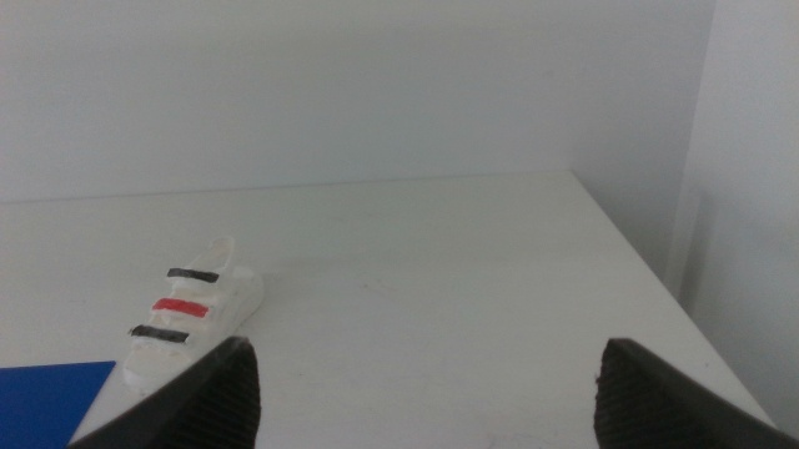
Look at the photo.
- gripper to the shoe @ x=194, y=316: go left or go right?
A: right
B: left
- B
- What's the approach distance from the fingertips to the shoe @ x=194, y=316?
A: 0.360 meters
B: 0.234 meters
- B
